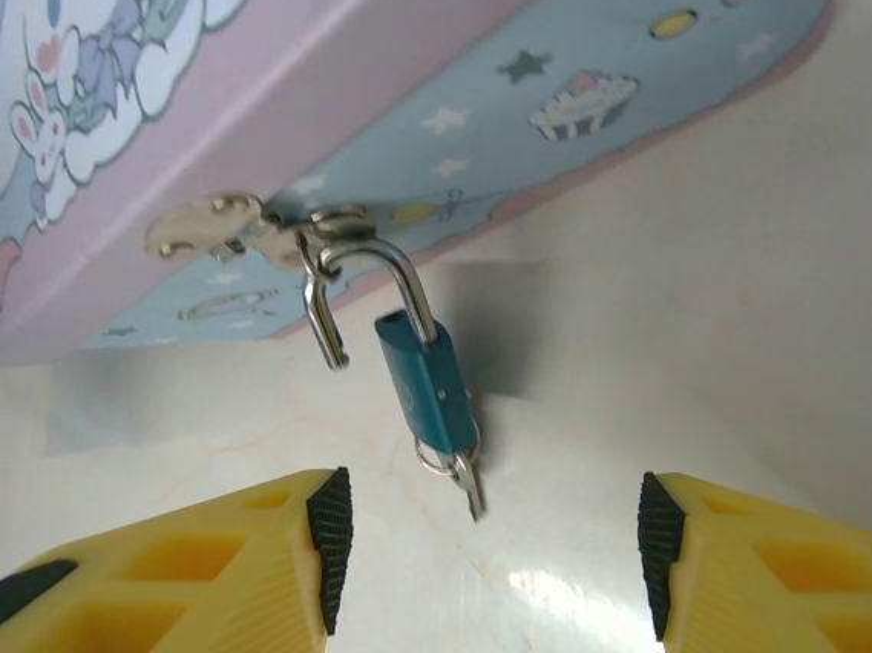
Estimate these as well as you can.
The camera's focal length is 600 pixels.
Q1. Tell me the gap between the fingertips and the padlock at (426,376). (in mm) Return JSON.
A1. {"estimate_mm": 30}

